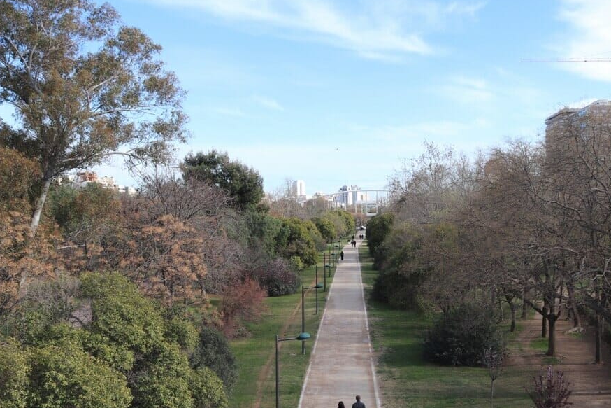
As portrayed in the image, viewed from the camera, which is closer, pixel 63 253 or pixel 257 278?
pixel 63 253

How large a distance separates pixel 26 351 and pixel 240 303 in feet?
73.7

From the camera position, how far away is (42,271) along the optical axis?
64.7 feet

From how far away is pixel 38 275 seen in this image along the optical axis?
67.3ft

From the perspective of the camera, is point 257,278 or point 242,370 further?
point 257,278

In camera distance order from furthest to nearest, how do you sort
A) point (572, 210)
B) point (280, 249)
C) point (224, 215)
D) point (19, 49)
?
point (280, 249)
point (224, 215)
point (19, 49)
point (572, 210)

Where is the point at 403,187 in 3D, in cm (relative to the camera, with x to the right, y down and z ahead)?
(1172, -190, 7562)

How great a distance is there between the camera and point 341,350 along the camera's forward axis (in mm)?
29603

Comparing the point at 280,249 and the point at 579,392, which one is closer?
the point at 579,392

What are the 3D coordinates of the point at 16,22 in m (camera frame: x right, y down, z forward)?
(-10.91, -6.85, 25.02)

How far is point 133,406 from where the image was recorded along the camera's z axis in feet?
45.7

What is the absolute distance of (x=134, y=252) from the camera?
26713 mm

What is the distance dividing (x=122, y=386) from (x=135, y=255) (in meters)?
15.2

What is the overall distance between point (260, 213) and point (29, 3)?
101 feet

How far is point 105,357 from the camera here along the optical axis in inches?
529

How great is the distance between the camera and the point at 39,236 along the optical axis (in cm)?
2230

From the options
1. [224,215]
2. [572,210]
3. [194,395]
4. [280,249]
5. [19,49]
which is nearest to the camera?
[194,395]

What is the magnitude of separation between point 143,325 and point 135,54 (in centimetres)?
1582

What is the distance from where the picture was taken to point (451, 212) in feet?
130

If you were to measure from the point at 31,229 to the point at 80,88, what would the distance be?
5509 millimetres

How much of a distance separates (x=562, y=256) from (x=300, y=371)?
1121 cm

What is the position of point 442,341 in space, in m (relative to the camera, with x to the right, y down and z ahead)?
(6.03, 6.04, 27.22)

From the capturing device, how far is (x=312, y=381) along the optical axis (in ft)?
79.1
